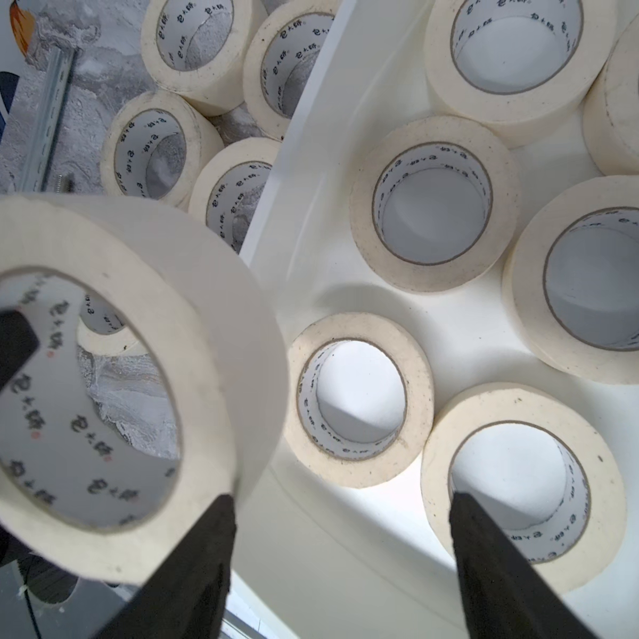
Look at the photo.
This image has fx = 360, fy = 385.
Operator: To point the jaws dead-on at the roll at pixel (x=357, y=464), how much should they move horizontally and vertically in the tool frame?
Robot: You'd move 6 mm to the right and 114 mm down.
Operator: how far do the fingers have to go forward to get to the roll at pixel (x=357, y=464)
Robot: 119 mm in the pointing direction.
